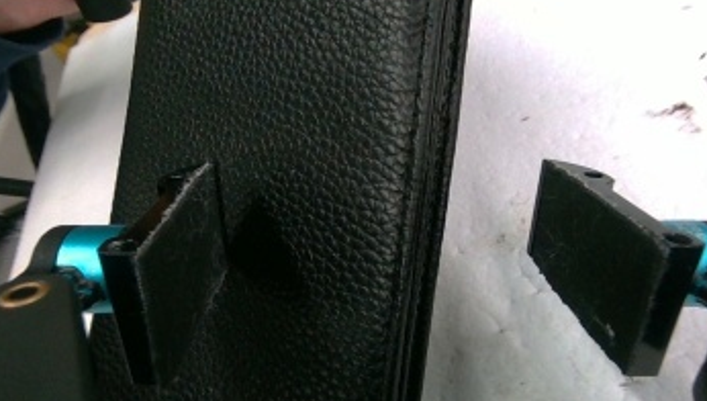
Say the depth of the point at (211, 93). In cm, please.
Looks like 11.2 cm.
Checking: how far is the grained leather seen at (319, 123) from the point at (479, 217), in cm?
Around 6.4 cm, point to point.
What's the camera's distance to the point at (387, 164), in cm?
It's about 9.2 cm away.
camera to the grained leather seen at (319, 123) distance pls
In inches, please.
3.9 in.
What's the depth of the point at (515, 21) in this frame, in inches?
The depth is 7.4 in.
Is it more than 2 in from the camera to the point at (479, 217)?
yes
